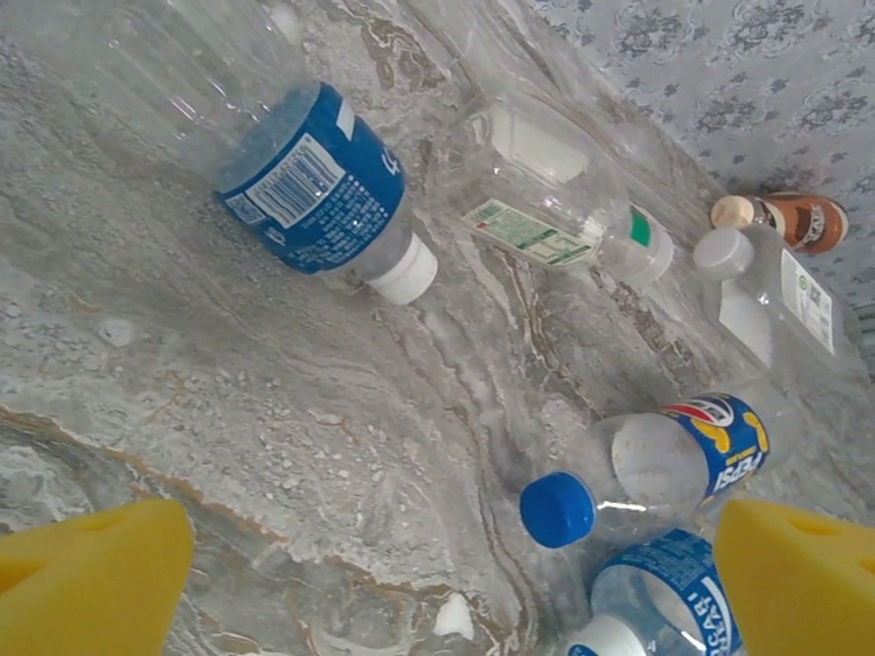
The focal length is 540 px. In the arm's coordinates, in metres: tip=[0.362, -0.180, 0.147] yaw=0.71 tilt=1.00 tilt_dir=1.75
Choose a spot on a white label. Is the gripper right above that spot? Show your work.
White label: at (544, 245)
Where the gripper would land: (228, 530)
Gap right in the image ~ 0.135 m
Gap up in the image ~ 0.145 m
Image right, in the arm's axes = (cos(yaw), sin(yaw)) = (cos(0.71), sin(0.71)) = (0.758, 0.652)
Image up, in the arm's axes = (-sin(yaw), cos(yaw)) = (-0.652, 0.758)
Move = gap right * image right + gap up * image up = 0.135 * (0.758, 0.652) + 0.145 * (-0.652, 0.758) = (0.008, 0.198) m
Goal = tip + move = (0.362, -0.180) + (0.008, 0.198) = (0.370, 0.018) m
Distance to move = sqrt(0.008**2 + 0.198**2) = 0.198 m
Lined up (within 0.02 m)? 0.198 >= 0.02, so no
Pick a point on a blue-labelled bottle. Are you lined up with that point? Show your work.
Blue-labelled bottle: at (658, 465)
Where the gripper would land: (228, 530)
Gap right in the image ~ 0.183 m
Gap up in the image ~ 0.030 m
Image right, in the arm's axes = (cos(yaw), sin(yaw)) = (cos(0.71), sin(0.71)) = (0.758, 0.652)
Image up, in the arm's axes = (-sin(yaw), cos(yaw)) = (-0.652, 0.758)
Move = gap right * image right + gap up * image up = 0.183 * (0.758, 0.652) + 0.030 * (-0.652, 0.758) = (0.119, 0.142) m
Goal = tip + move = (0.362, -0.180) + (0.119, 0.142) = (0.481, -0.038) m
Distance to move = sqrt(0.119**2 + 0.142**2) = 0.185 m
Lined up (within 0.02 m)? 0.185 >= 0.02, so no
